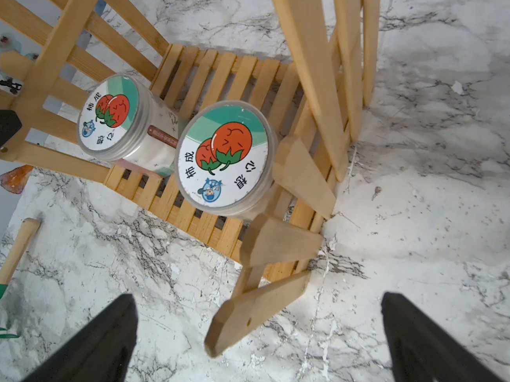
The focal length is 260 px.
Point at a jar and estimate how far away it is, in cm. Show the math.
Pixel: (228, 139)
Opposite edges: (218, 215), (232, 100)
Span in the image = sqrt((232 - 218)^2 + (215 - 100)^2) = 116 px
Actual span: about 8.2 cm
Distance from the camera = focal length * actual span / span in the image = 260 * 8.2 / 116 = 18.4 cm
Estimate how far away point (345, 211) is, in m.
0.25
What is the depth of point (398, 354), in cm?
8.9
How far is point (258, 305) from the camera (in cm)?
13.5
